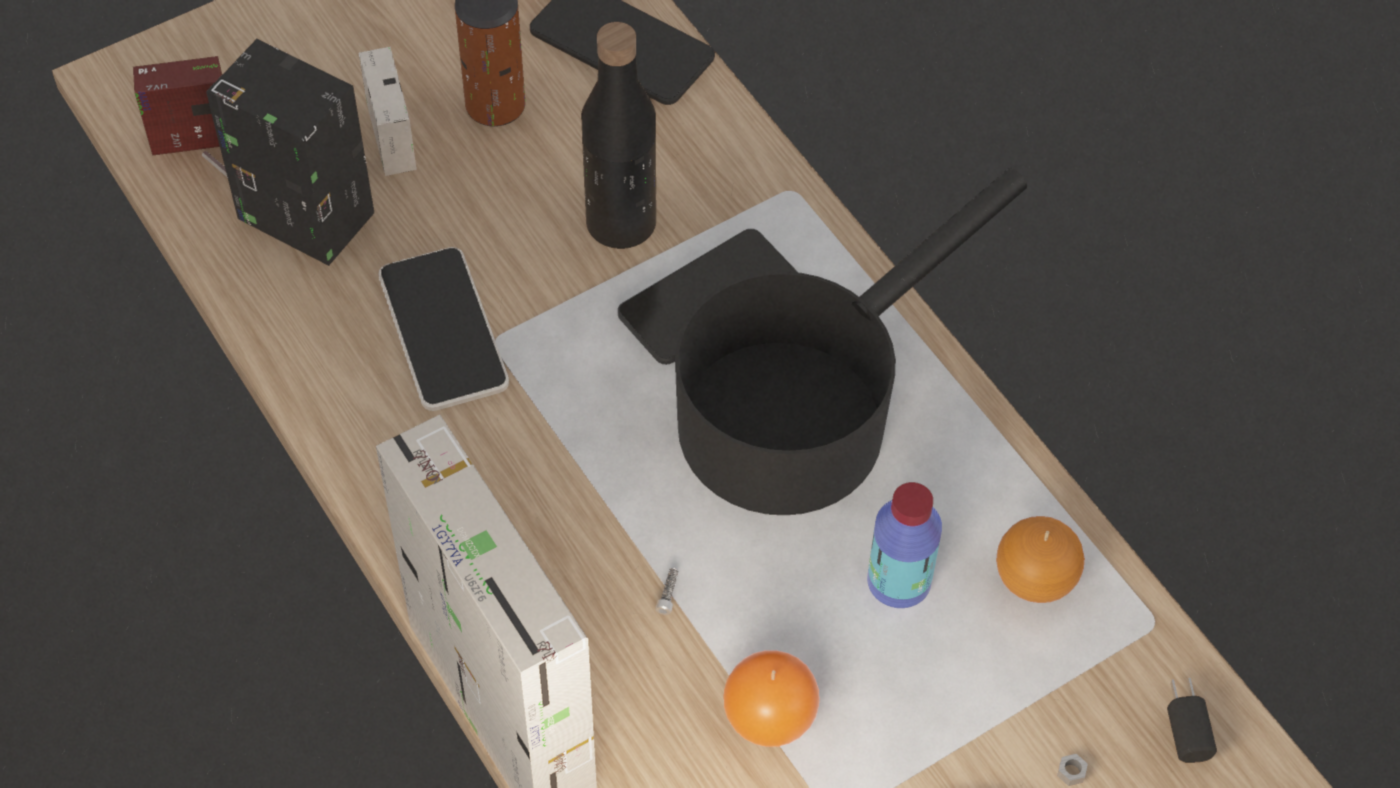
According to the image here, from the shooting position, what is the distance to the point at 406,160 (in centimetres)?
201.6

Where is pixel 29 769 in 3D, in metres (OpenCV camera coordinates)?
(-0.772, 0.432, 2.710)

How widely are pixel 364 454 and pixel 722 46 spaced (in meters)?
1.587

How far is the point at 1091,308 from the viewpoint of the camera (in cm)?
308.8

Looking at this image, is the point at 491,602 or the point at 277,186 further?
the point at 277,186

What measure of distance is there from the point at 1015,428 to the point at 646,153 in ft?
1.215

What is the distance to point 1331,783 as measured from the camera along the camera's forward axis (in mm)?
2720

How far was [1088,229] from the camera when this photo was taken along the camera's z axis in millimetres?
3160

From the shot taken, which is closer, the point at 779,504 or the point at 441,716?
the point at 779,504

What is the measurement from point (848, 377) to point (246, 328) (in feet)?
1.627

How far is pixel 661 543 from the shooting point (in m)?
1.827

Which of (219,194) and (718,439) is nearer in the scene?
(718,439)

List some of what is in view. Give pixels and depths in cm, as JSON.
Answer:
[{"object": "can", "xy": [491, 60], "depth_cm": 198.1}, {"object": "box", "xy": [387, 111], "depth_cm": 197.6}]

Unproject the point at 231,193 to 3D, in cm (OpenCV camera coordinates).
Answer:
(-39.2, -16.8, 196.8)

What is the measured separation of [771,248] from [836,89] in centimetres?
135.6

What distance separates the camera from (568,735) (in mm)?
1589

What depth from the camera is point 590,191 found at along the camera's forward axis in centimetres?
194.0

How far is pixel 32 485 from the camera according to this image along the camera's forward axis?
2.920 metres
